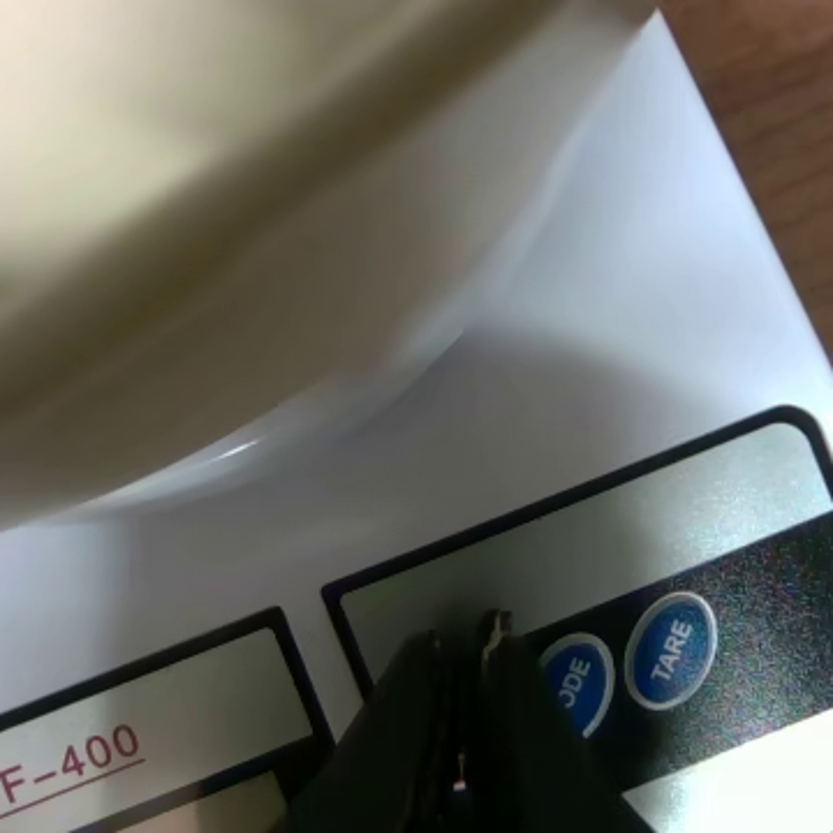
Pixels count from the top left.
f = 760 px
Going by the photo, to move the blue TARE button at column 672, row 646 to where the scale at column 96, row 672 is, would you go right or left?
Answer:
left
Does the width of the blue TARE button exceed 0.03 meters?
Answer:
no
